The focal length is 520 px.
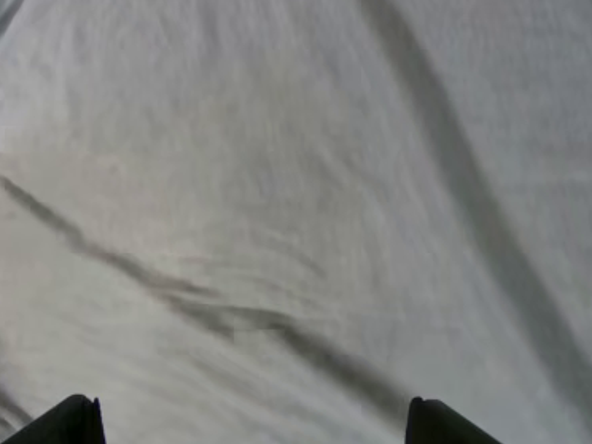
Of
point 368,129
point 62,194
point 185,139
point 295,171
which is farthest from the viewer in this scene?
point 62,194

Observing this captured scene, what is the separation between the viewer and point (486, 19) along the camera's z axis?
0.199 m

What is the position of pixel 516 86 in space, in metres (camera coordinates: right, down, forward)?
(0.080, -0.049, 0.196)

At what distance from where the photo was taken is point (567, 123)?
189mm

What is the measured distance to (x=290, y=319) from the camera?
0.840 ft

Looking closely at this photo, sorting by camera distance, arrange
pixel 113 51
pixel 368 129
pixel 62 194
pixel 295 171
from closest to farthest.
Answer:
pixel 368 129 → pixel 295 171 → pixel 113 51 → pixel 62 194

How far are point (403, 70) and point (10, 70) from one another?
0.298m

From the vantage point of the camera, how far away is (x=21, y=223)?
374 mm

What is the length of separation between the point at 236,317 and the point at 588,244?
0.540 ft

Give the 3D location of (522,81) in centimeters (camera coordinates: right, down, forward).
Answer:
(8.2, -5.1, 19.5)

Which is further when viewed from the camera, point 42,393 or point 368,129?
point 42,393

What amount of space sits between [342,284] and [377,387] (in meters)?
0.049

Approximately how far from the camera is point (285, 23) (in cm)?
24.3

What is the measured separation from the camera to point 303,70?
9.46 inches

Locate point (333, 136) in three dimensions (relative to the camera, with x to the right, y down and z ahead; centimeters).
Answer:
(1.6, -3.9, 23.6)

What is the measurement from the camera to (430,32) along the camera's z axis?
0.210m

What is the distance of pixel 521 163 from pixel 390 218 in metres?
0.055

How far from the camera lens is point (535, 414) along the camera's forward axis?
20.2 cm

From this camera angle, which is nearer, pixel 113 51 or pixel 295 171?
pixel 295 171

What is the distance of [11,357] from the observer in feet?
1.318

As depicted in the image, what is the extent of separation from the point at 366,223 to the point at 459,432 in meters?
0.156

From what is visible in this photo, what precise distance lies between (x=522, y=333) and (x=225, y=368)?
15.3cm

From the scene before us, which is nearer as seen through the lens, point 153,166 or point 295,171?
point 295,171
